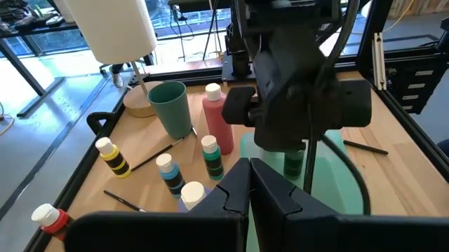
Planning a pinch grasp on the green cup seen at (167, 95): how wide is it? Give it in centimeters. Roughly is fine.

7

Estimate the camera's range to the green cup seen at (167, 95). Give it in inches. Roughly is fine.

21

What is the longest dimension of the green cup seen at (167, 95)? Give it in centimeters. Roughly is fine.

13

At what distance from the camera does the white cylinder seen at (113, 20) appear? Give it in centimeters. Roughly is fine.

47

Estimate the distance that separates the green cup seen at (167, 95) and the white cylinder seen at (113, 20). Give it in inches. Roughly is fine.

7

